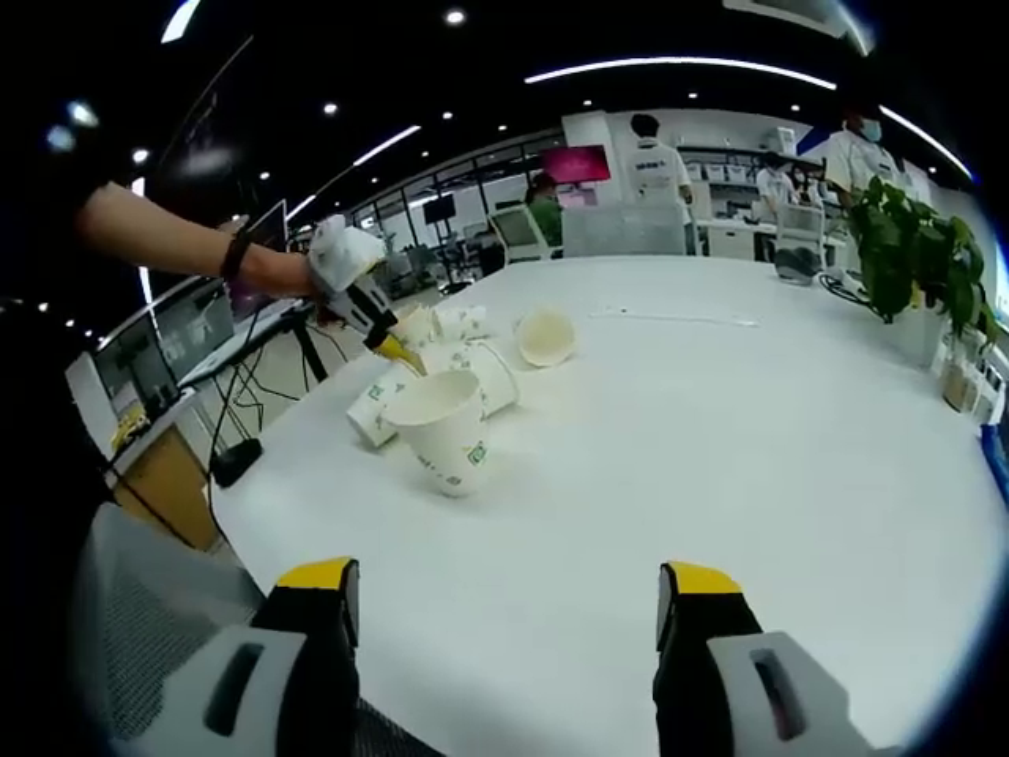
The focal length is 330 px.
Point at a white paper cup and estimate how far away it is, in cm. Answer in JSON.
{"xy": [443, 417], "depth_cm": 21.7}
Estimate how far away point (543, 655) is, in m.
0.145
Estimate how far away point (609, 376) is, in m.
0.375
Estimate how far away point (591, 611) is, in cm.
16.2
